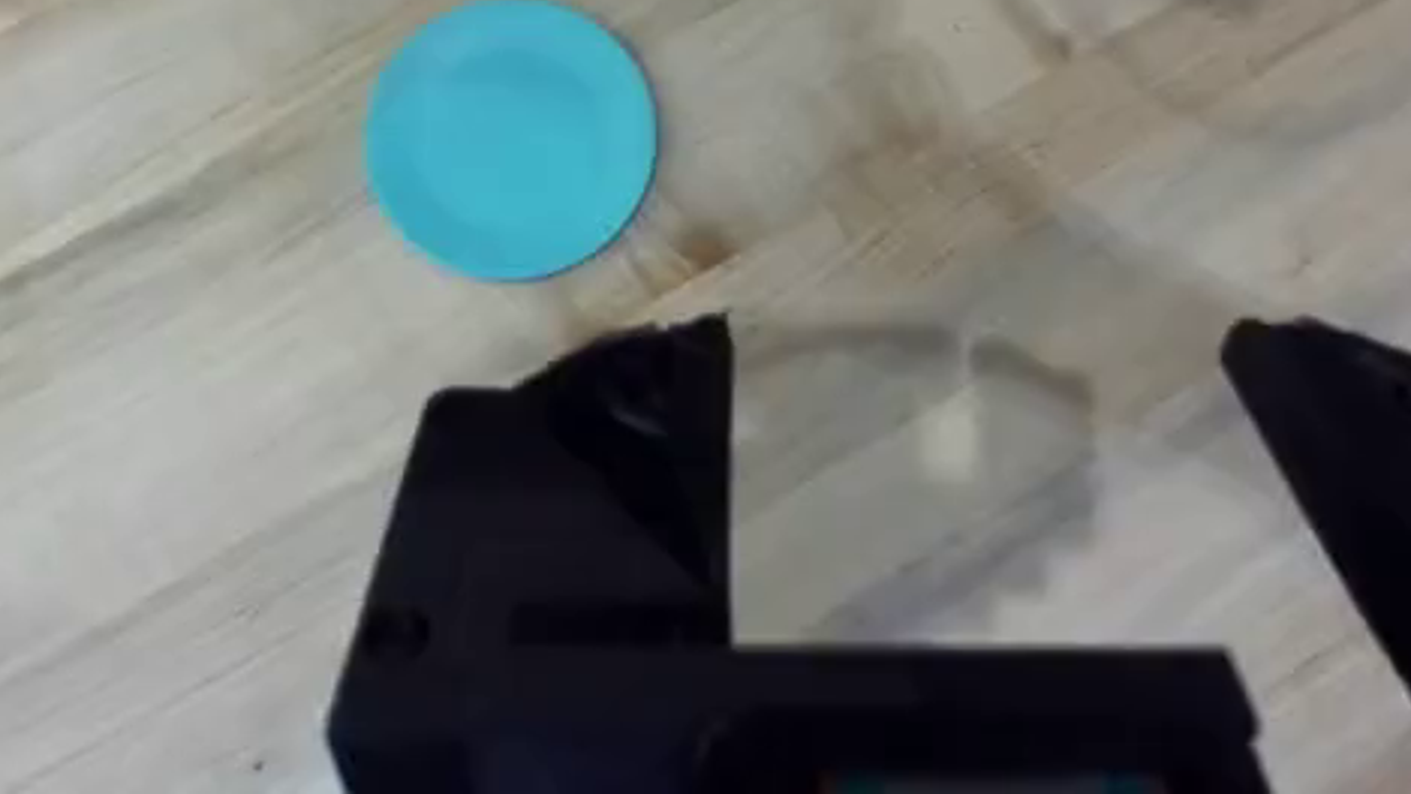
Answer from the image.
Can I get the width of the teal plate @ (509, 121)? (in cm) 11.5 centimeters
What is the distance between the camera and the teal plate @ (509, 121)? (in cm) 43.8 centimeters
